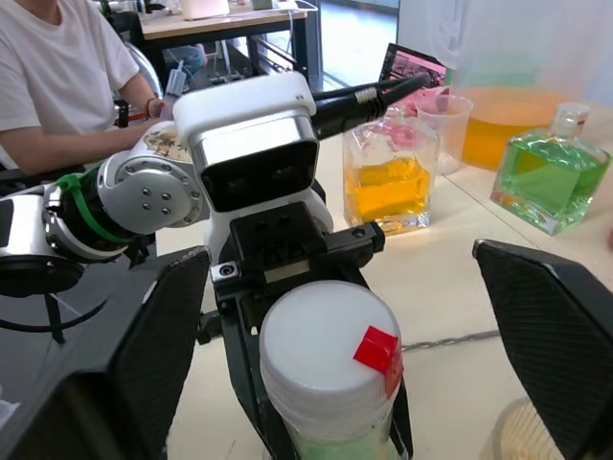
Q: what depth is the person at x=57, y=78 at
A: About 87.2 centimetres.
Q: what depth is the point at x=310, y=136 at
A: About 11.7 centimetres.
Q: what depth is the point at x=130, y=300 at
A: About 6.7 centimetres.
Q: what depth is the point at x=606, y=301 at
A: About 6.5 centimetres.
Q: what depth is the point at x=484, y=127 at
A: About 49.7 centimetres.
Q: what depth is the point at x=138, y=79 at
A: About 103.5 centimetres.
